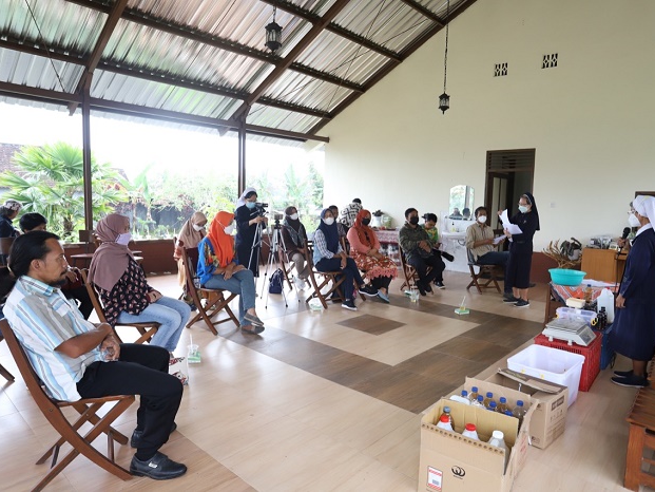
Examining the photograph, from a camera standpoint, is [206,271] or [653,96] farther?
[653,96]

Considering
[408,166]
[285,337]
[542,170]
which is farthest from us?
[408,166]

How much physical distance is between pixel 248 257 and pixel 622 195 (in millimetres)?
5818

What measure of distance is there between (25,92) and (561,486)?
7168 millimetres

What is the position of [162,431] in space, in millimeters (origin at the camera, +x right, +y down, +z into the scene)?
(-775, 872, 2056)

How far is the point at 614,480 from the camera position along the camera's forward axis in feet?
6.95

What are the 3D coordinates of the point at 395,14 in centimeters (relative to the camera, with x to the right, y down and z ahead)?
(120, -410, 771)

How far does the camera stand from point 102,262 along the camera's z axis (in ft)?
9.64

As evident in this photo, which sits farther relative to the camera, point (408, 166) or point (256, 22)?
point (408, 166)

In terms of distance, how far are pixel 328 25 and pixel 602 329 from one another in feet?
20.0

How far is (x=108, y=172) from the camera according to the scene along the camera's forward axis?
7.13m

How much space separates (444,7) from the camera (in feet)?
26.1

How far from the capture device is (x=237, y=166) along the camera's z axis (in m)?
8.56

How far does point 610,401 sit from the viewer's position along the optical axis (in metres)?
2.99

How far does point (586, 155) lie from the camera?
7047 mm

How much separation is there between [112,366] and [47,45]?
5455 millimetres

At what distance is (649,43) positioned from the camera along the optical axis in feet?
21.2

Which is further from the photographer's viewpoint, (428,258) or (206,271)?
(428,258)

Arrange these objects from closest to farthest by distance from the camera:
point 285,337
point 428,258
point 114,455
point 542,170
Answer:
point 114,455 → point 285,337 → point 428,258 → point 542,170

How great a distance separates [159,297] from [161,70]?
16.0ft

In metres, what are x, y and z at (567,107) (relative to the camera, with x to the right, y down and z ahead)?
(3.96, -2.28, 7.15)

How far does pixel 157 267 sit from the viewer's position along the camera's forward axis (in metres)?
7.83

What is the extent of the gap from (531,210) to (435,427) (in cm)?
431
